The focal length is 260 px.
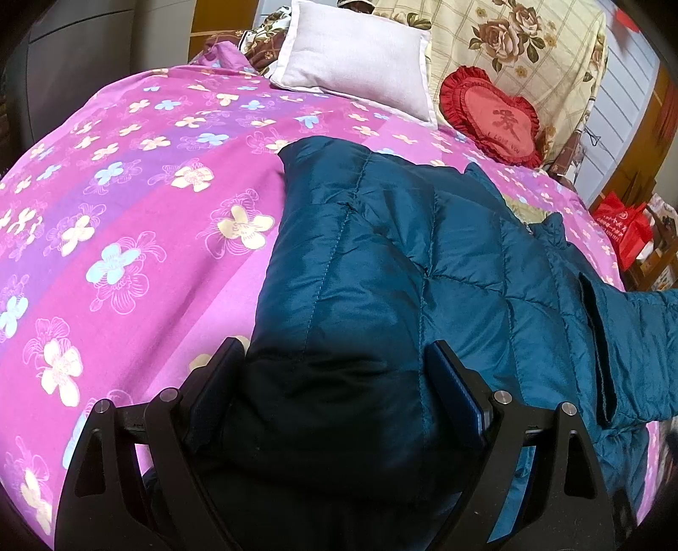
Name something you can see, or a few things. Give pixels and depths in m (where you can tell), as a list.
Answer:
- white pillow (360,55): 0.448 m
- pink flowered cover (126,203): 0.155 m
- cream rose-print cloth (508,38)
- grey cabinet (85,55)
- red heart cushion (495,118): 0.629 m

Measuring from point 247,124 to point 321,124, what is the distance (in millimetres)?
104

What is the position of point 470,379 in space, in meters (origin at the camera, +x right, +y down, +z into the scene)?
(0.047, 0.036, 0.077)

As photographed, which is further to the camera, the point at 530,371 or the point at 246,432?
the point at 530,371

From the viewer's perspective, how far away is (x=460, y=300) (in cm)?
13.0

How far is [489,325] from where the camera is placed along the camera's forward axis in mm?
123

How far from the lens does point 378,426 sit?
0.079 m

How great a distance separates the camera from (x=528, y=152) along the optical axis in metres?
0.661

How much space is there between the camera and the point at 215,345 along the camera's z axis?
0.117m

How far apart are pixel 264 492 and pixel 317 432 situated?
0.029m

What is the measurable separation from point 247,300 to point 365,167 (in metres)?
0.106

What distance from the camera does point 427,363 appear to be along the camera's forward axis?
0.103 meters

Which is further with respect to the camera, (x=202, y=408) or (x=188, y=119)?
(x=188, y=119)

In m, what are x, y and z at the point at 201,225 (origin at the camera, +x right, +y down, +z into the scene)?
(-0.091, -0.036, 0.159)

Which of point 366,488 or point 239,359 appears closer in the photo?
point 366,488

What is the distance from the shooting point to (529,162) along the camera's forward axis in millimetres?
673

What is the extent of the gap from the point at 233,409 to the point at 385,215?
4.56 inches

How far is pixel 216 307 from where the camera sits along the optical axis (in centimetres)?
12.9
